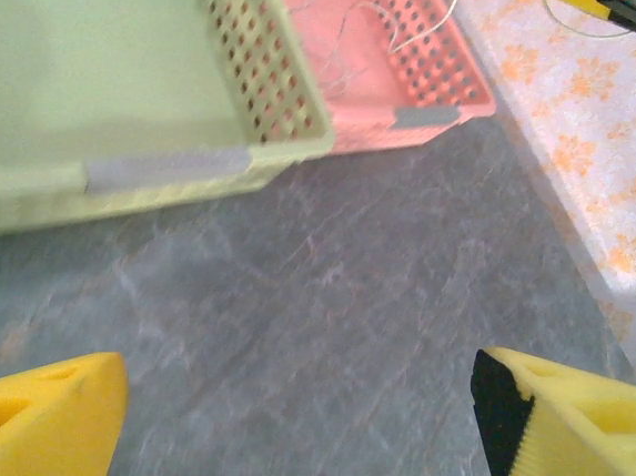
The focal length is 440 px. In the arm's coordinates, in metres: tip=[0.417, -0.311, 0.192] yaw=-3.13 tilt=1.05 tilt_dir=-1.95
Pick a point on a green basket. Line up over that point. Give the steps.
Green basket: pixel (164, 171)
Going straight down, the gripper lands at: (119, 411)
Error right in the picture ≈ -0.015 m (as if seen from straight overhead; perspective puts the point's pixel right of the landing spot)
Error up in the picture ≈ 0.094 m
Picture right, in the arm's axes = (cos(yaw), sin(yaw)) = (cos(-3.13), sin(-3.13)) = (-1.000, -0.012)
Picture up, in the arm's axes = (-sin(yaw), cos(yaw)) = (0.012, -1.000)
Move = error right × picture right + error up × picture up = -0.015 × (-1.000, -0.012) + 0.094 × (0.012, -1.000) = (0.016, -0.094) m
New position = tip + move = (0.417, -0.311) + (0.016, -0.094) = (0.433, -0.405) m
Distance to move = √(0.016² + (-0.094)²) = 0.095 m
Lined up to begin with (within 0.02 m)? 0.095 ≥ 0.02, so no
